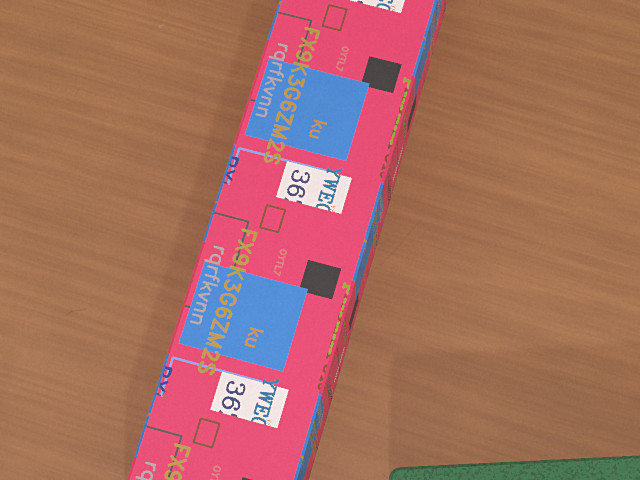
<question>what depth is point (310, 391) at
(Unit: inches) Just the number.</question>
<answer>21.7</answer>
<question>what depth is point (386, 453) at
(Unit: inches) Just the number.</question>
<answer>22.9</answer>
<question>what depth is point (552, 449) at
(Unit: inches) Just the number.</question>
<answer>22.8</answer>
